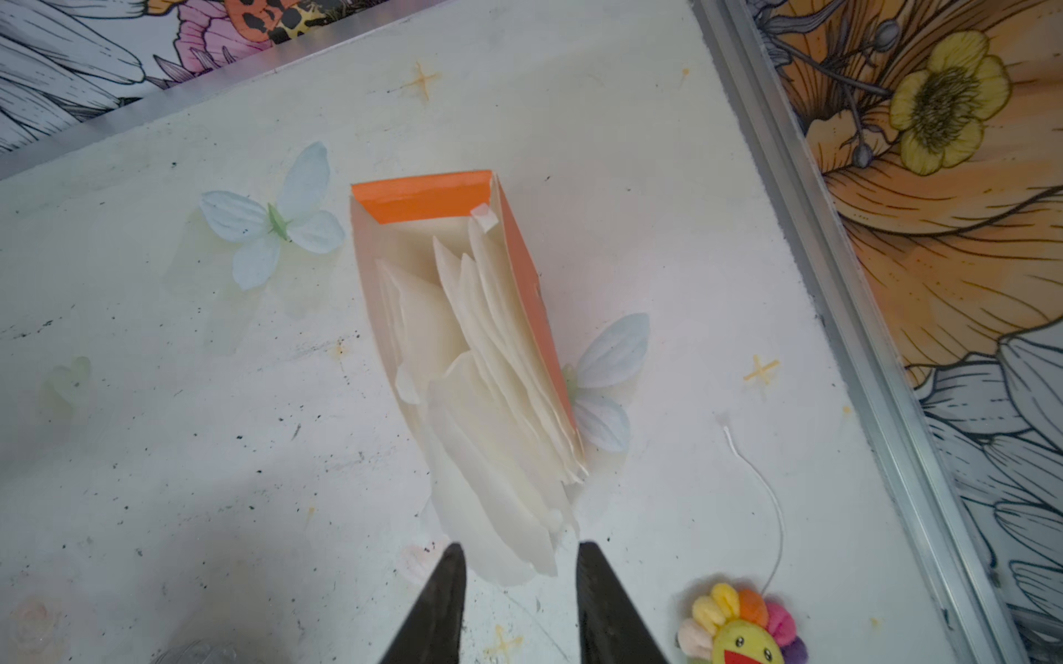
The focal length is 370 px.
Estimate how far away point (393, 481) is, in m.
0.250
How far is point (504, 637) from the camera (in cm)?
23.3
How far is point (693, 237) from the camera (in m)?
0.252
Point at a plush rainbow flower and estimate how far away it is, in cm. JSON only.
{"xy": [739, 630], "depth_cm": 21.0}
